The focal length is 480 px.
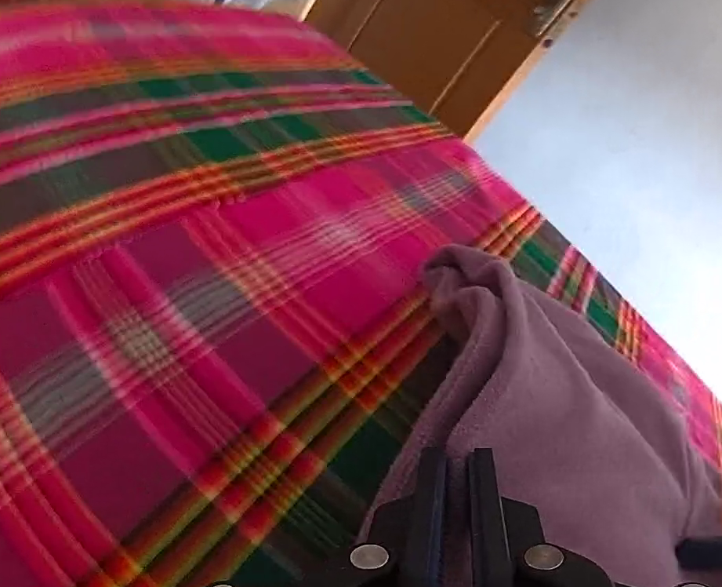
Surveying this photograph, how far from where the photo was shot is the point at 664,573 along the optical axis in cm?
15.9

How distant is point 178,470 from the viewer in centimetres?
14.8

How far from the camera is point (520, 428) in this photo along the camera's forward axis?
0.156m

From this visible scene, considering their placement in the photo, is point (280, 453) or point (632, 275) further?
point (632, 275)

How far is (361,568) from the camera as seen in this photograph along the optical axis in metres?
0.073

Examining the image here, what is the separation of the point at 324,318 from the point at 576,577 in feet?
0.577

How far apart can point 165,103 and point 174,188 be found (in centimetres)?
9.6

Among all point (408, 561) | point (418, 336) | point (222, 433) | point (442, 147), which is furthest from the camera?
point (442, 147)

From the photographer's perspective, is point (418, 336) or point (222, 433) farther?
point (418, 336)

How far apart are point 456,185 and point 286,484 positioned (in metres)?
0.326

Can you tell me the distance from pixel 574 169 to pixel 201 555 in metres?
1.385

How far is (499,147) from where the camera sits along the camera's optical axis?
4.626 feet

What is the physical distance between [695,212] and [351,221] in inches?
46.78

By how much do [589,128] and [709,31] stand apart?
0.479 meters

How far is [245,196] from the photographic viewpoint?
0.265 m

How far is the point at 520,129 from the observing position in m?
1.349

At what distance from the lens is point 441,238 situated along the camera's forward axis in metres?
0.339

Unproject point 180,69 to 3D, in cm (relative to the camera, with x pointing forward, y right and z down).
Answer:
(33.5, -15.1, -17.6)

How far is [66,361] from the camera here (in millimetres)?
152

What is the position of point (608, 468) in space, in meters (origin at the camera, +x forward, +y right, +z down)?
(0.168, 0.100, 0.072)

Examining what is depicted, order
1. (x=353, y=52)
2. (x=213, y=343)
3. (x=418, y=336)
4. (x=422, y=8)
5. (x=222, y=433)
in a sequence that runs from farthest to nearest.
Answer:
(x=353, y=52)
(x=422, y=8)
(x=418, y=336)
(x=213, y=343)
(x=222, y=433)

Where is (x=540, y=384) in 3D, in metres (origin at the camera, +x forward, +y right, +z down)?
(0.172, 0.068, 0.035)

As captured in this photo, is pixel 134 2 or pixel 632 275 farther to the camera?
pixel 632 275
